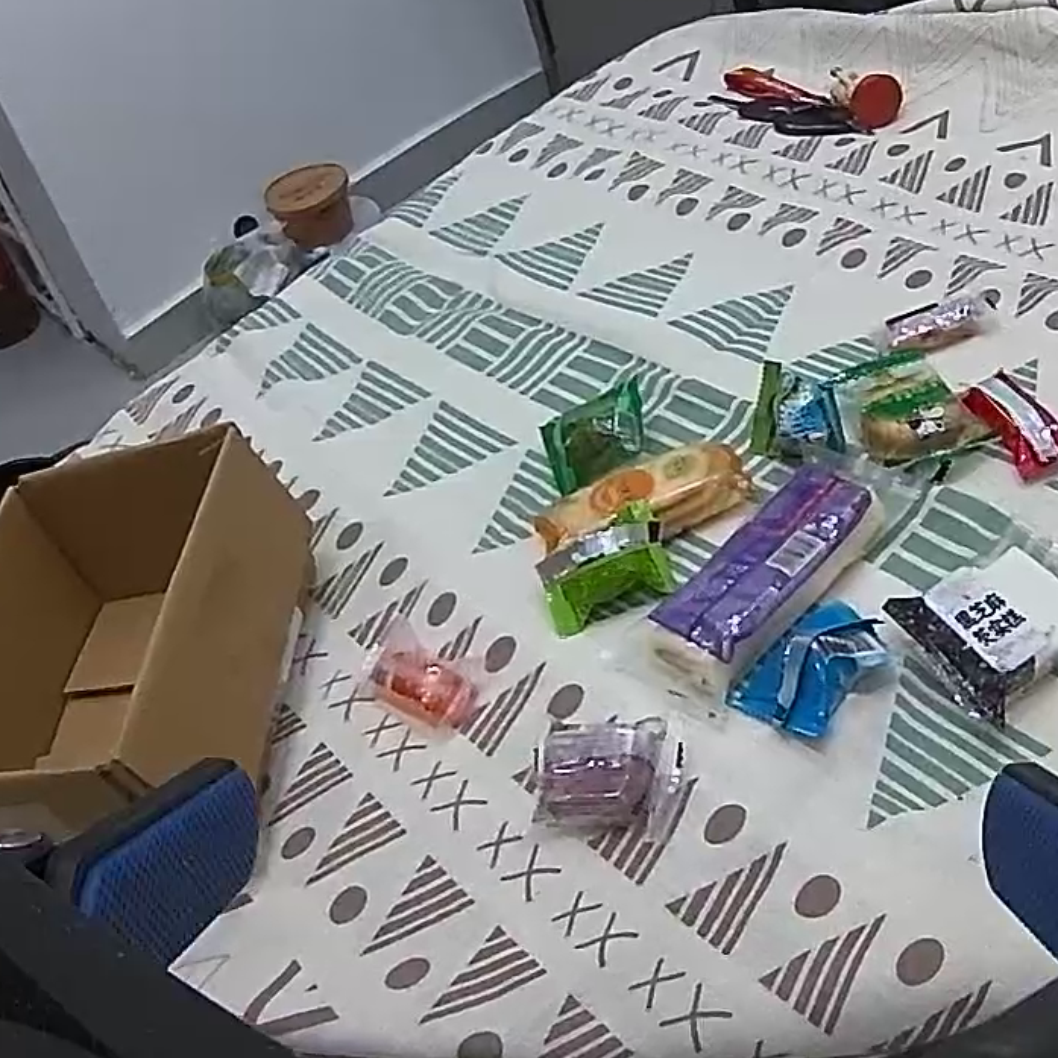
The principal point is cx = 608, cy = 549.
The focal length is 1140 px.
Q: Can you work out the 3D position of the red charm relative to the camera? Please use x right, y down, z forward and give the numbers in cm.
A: (14.4, -29.9, 81.1)
